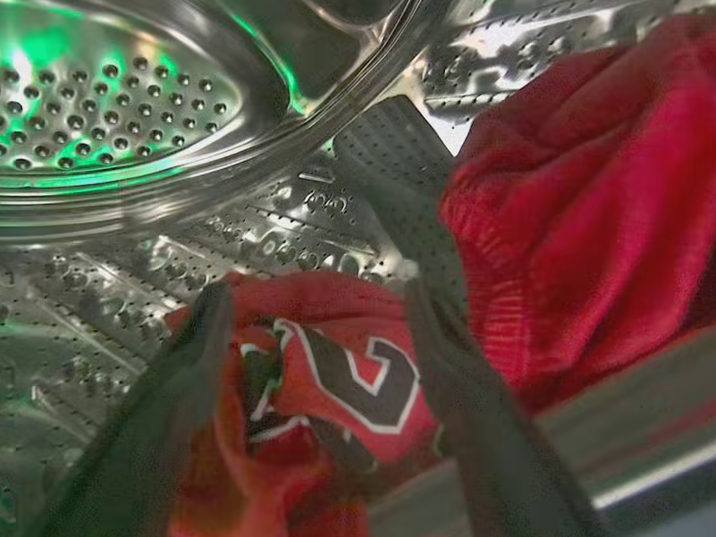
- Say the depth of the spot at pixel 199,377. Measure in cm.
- 8.3 centimeters from the camera.
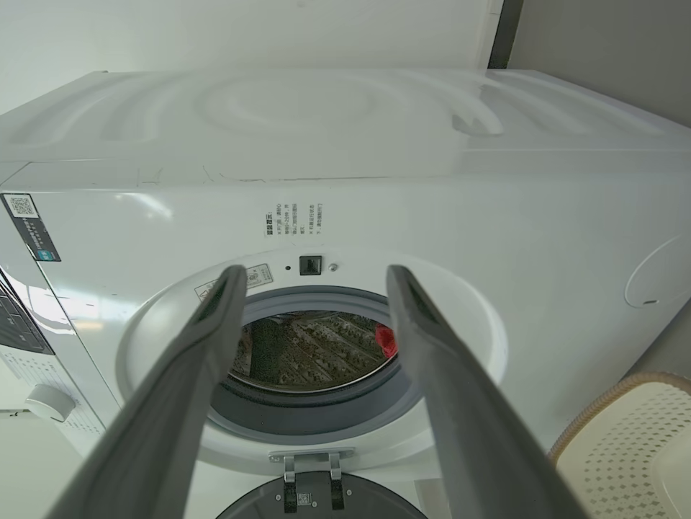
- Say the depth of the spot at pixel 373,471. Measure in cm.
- 62.6 centimeters from the camera.
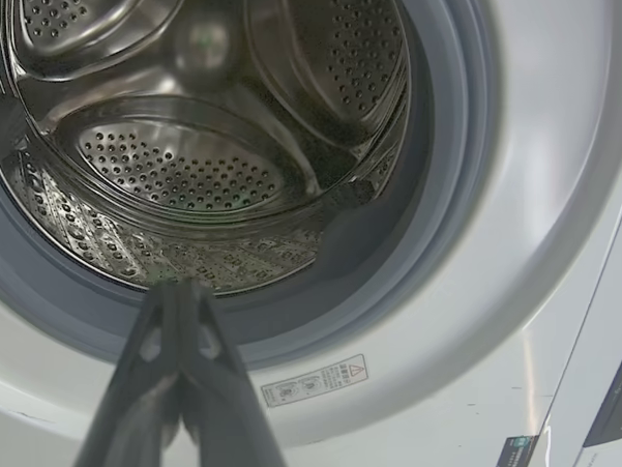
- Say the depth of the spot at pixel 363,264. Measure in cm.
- 37.4 centimeters from the camera.
